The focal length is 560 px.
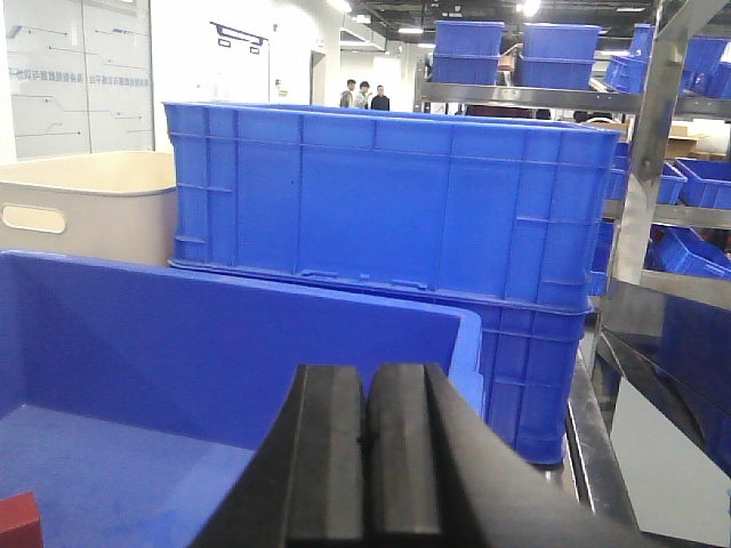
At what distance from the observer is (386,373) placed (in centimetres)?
10.6

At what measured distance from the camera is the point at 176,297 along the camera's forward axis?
52.8cm

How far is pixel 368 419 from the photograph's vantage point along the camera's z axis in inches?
3.71

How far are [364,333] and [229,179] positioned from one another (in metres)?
0.206

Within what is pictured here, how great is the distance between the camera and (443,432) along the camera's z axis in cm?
8.8

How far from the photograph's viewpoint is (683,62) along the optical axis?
78.2 cm

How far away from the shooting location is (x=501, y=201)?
1.666ft

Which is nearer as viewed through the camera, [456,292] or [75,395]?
[456,292]

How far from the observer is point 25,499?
41.8cm

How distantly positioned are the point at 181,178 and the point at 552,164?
14.02 inches

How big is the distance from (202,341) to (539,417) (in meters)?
0.331

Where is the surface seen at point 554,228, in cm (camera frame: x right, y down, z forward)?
(16.9, -2.4, 50.4)

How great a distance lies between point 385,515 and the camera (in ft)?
0.242

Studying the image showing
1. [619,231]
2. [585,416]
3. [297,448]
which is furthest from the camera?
[619,231]

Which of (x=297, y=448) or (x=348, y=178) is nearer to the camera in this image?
(x=297, y=448)

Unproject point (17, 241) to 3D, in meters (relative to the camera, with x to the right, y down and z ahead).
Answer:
(-0.369, -0.016, 0.609)

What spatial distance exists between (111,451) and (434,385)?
520 mm

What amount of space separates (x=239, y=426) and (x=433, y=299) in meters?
0.221

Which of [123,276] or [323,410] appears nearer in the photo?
[323,410]

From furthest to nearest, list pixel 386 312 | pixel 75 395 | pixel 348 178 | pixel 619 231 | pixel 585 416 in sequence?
pixel 619 231 > pixel 585 416 > pixel 75 395 > pixel 348 178 > pixel 386 312

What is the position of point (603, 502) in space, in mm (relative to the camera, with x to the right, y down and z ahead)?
(207, 213, 492)

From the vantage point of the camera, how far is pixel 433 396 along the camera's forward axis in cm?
10.0

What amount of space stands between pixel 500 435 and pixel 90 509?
0.373 m
